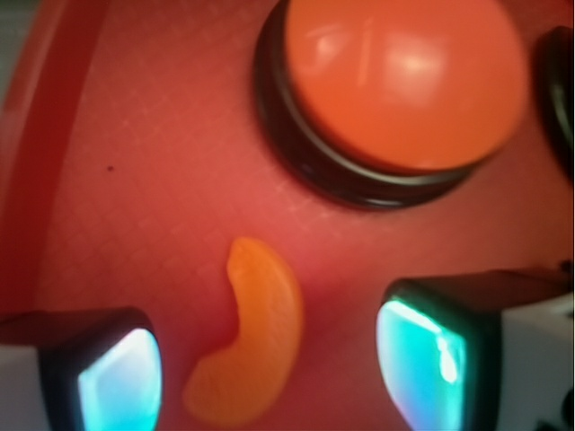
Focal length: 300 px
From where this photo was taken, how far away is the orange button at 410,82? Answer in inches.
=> 2.8 in
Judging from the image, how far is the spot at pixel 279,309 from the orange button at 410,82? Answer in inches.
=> 2.8 in
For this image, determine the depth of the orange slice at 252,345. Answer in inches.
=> 3.5 in
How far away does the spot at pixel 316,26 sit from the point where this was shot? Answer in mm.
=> 71 mm
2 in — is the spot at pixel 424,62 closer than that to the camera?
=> nope
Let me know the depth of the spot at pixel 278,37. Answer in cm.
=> 8.2 cm
